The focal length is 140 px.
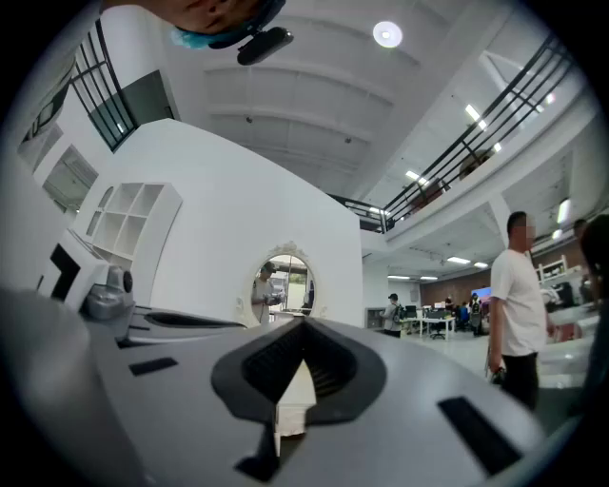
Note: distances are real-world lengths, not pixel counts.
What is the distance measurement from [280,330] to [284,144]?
17.235ft

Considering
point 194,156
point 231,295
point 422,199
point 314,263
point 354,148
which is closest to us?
point 231,295

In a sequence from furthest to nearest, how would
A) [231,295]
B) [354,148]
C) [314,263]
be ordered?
1. [354,148]
2. [314,263]
3. [231,295]

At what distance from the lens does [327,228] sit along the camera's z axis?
122.2cm

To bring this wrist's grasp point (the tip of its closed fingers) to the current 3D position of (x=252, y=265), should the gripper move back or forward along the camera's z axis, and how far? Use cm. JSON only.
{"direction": "forward", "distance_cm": 87.3}

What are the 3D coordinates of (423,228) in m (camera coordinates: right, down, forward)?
(2.283, -0.343, 2.335)

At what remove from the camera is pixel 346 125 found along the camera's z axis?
3.325 meters

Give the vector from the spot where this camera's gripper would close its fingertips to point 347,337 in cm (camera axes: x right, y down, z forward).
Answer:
(3.1, -0.1, -3.4)

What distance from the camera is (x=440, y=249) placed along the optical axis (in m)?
3.212

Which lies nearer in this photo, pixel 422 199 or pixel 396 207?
pixel 422 199

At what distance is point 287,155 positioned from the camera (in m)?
4.444

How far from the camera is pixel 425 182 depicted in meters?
2.364

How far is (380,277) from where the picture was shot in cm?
453.0

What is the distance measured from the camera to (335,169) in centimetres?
481.2

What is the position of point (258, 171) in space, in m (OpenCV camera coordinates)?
(-0.471, -0.730, 1.272)

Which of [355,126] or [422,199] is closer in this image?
[422,199]

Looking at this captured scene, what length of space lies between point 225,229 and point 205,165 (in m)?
0.833

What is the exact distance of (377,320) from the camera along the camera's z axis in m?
4.007

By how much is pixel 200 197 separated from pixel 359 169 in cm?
510.8

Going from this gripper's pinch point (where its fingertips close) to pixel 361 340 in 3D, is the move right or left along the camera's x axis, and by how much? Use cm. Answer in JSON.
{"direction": "right", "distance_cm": 3.6}

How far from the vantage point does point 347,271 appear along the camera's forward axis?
3.774ft

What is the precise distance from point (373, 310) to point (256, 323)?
14.306 feet

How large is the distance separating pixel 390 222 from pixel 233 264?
3.919 m

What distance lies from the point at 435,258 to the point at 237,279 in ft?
17.045

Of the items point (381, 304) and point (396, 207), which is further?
point (381, 304)

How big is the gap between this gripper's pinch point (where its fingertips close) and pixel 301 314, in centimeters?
96.8

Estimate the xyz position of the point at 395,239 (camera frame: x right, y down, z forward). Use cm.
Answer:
(210.4, -16.9, 309.2)
